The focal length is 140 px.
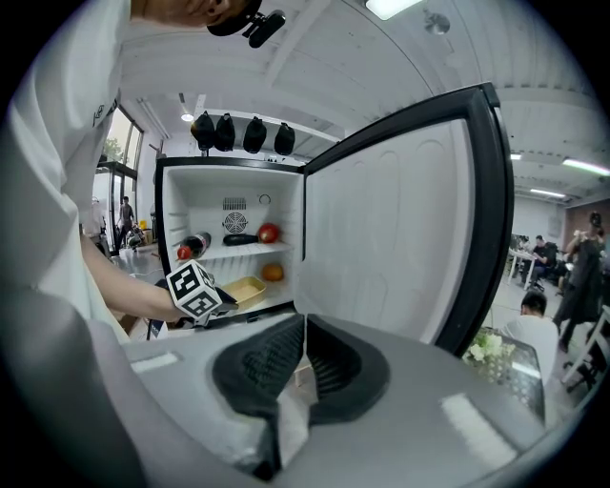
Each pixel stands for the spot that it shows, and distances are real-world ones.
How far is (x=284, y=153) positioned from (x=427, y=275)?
3.896 feet

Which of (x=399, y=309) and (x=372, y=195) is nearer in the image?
(x=399, y=309)

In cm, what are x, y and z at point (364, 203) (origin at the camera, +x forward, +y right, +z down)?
(22.2, 9.7, -6.5)

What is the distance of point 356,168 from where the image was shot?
223 mm

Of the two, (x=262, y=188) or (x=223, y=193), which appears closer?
(x=223, y=193)

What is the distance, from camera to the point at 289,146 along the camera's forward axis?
97.3cm

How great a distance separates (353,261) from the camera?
258 mm

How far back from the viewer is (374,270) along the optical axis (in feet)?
0.70

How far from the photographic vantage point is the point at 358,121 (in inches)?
80.88

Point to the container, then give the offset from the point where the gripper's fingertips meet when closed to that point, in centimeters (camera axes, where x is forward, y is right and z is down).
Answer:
(242, 290), offset (39.7, -23.0, 12.6)

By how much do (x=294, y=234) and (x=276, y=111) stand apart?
2569 mm

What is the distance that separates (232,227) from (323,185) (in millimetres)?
395

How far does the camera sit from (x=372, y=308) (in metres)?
0.22

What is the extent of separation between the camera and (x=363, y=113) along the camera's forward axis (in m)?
1.96

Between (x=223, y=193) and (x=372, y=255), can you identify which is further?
(x=223, y=193)

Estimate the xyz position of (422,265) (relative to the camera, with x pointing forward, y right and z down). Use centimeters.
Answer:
(14.1, 13.8, 2.7)

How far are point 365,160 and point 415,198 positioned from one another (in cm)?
10.6

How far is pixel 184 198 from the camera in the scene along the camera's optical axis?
0.38m
